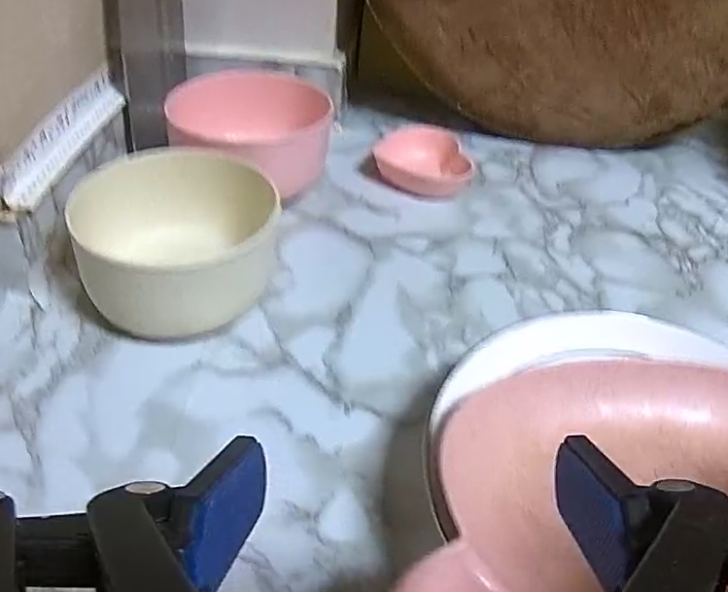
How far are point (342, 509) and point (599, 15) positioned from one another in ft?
1.344

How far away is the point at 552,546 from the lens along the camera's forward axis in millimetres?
258

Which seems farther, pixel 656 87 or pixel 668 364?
pixel 656 87

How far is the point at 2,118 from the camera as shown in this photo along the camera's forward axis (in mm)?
344

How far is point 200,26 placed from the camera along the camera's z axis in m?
0.538

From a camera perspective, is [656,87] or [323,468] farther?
[656,87]

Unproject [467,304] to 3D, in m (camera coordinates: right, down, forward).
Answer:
(0.059, 0.005, 0.413)

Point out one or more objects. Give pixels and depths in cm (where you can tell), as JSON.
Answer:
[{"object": "pink bear-shaped plate", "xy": [674, 436], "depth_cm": 30.7}, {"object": "cream bowl", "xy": [173, 252]}, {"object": "small pink dish", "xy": [421, 159], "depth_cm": 52.9}, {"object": "pink bowl", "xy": [251, 125]}, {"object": "white round plate", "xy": [576, 334], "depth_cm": 35.0}]

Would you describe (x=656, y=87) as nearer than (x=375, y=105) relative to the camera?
Yes

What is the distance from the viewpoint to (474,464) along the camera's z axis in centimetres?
26.9

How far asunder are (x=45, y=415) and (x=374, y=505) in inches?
6.37

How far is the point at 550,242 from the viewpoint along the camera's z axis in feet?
1.552

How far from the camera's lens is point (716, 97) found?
54.5 centimetres

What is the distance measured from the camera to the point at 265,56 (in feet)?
1.781

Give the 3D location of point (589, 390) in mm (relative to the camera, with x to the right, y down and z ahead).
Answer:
(100, 42, 311)

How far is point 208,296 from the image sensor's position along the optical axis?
13.73 inches

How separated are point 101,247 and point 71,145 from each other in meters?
0.074

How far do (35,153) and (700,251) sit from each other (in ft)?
1.456
